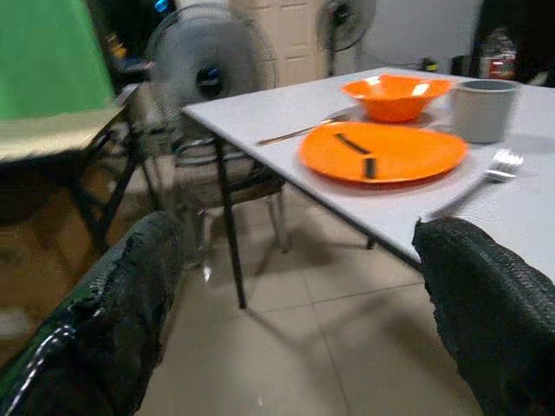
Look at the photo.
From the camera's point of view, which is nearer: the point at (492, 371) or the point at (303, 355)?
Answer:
The point at (492, 371)
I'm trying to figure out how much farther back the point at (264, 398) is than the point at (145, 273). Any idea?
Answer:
31.7 inches
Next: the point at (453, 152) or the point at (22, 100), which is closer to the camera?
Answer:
The point at (453, 152)
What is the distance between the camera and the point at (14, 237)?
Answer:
34.2 inches
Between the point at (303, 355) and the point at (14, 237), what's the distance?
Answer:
31.6 inches
